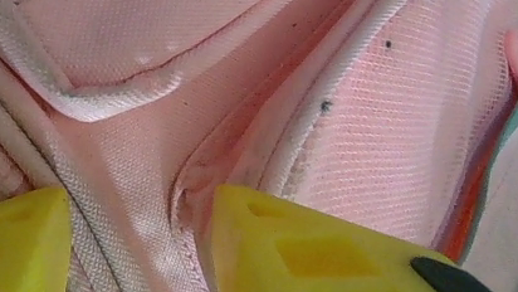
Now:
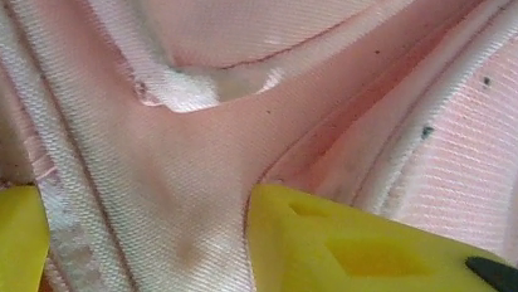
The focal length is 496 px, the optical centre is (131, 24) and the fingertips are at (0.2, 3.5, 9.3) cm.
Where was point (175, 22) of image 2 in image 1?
[67, 43]
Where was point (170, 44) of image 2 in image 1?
[63, 68]
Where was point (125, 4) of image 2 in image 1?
[9, 37]
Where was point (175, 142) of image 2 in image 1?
[90, 147]
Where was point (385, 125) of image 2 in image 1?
[288, 104]
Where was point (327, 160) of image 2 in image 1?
[243, 142]
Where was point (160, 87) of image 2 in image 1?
[62, 107]
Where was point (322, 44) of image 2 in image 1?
[223, 39]
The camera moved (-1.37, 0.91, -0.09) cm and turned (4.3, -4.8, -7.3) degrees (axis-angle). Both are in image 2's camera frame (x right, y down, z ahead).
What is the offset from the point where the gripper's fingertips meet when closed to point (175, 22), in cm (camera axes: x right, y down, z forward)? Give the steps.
In image 1: (67, 43)
Lens distortion: small
Without the rotation = (67, 43) rotated by (-4.3, 4.8, 7.3) degrees = (104, 74)
Disparity in x = 104 - 175 = -71 px
Pixels from centre = 104 - 131 = -27 px
Depth = (focal length × move right - pixels from centre × move ahead) / disparity = (496 × (-1.37) - (-27) × (-0.09)) / (-71) = (-679.52 - 2.43) / (-71) = -681.95 / (-71) = 9.6 cm
Right of the camera = (x - centre x) × depth / focal length = (175 - 131) × 9.6 / 496 = 0.9 cm
Down from the camera = (y - centre y) × depth / focal length = (22 - 24) × 9.6 / 496 = 0.0 cm
From the fingertips = (right, down, depth) - fingertips = (0.9, 0.0, 9.6) - (0.2, 3.5, 9.3) = (0.7, -3.5, 0.3) cm
Between the fingers? no
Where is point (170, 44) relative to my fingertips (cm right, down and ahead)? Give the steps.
In image 1: (63, 68)
Lens distortion: small
Without the rotation = (63, 68) rotated by (-4.3, 4.8, 7.3) degrees = (97, 99)
Disparity in x = 97 - 170 = -73 px
Pixels from centre = 97 - 131 = -34 px
Depth = (focal length × move right - pixels from centre × move ahead) / disparity = (496 × (-1.37) - (-34) × (-0.09)) / (-73) = (-679.52 - 3.06) / (-73) = -682.58 / (-73) = 9.4 cm
Right of the camera = (x - centre x) × depth / focal length = (170 - 131) × 9.4 / 496 = 0.7 cm
Down from the camera = (y - centre y) × depth / focal length = (44 - 24) × 9.4 / 496 = 0.4 cm
From the fingertips = (right, down, depth) - fingertips = (0.7, 0.4, 9.4) - (0.2, 3.5, 9.3) = (0.5, -3.1, 0.1) cm
Between the fingers? no
